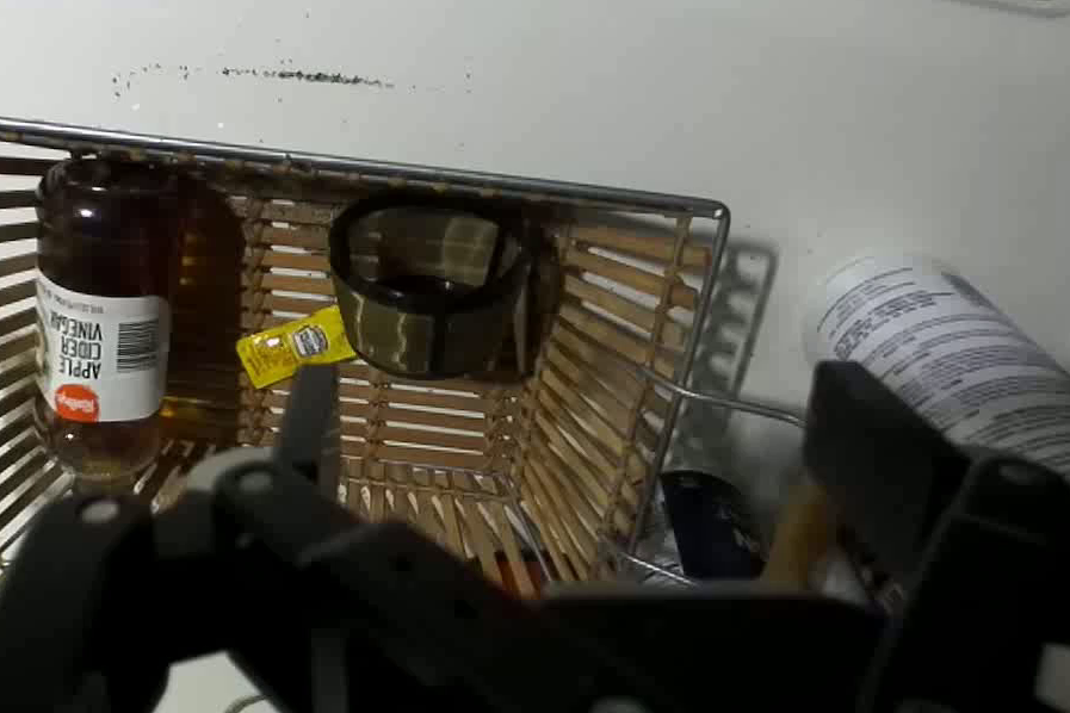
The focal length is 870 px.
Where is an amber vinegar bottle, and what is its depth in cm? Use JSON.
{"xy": [103, 357], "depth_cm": 41.6}
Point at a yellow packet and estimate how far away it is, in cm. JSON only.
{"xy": [294, 348], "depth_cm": 46.6}
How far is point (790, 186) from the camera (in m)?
0.418
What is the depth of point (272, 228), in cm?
44.6
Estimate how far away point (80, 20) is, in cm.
39.7
